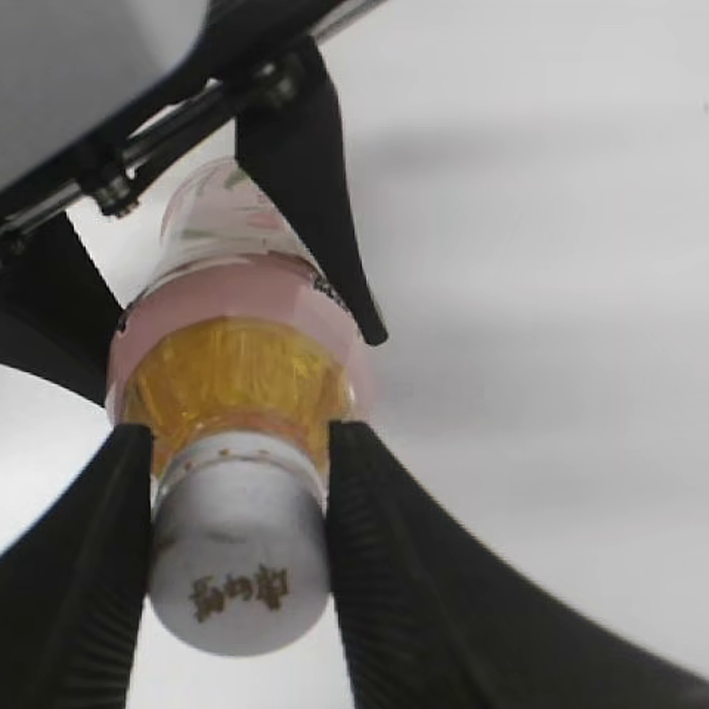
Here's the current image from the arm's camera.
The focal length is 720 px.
Input: Test: the small round white cap located at (235, 554) width greater than 6 cm? Reply YES or NO.
Output: NO
Input: How far away does the small round white cap located at (235, 554) sit from the point where this was shot (cm)? Digits only.
Output: 10.1
